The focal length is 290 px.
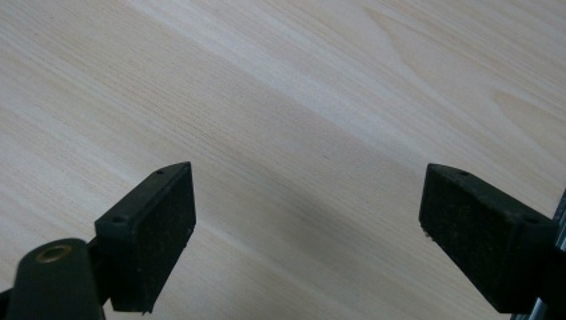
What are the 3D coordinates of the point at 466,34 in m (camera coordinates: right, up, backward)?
(0.108, 0.074, -0.168)

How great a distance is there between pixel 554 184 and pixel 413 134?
0.084 m

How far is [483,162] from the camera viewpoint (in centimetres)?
15.9

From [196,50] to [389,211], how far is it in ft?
0.441

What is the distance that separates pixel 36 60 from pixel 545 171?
11.10 inches

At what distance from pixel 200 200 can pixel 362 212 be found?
3.29 inches

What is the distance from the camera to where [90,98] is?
15.0cm

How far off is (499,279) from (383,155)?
0.303ft

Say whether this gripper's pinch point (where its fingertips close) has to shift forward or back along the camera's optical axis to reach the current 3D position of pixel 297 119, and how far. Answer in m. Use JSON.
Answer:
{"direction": "forward", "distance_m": 0.043}

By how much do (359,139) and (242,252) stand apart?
8.5 cm

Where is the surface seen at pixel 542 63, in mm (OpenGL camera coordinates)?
(153, 57, -168)

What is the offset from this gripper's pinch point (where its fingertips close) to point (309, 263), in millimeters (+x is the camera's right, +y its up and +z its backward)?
(5, -44, -34)

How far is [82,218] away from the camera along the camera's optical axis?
0.142 meters

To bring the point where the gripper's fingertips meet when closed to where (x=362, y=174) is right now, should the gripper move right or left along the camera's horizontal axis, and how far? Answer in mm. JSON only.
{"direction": "right", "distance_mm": 34}

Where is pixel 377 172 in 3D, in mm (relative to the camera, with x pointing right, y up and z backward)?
(51, -6, -154)

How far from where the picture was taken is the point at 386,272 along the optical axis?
5.84 inches

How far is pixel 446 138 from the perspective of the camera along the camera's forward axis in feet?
0.522

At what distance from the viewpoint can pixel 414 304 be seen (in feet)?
0.483

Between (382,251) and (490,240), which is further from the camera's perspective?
(382,251)

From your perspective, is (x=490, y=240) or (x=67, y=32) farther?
(x=67, y=32)

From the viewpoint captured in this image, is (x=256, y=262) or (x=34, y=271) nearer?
(x=34, y=271)

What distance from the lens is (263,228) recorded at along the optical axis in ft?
0.483

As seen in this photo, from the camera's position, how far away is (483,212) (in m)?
0.073

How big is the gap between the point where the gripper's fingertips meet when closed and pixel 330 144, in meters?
0.049

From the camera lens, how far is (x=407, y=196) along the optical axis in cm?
15.4
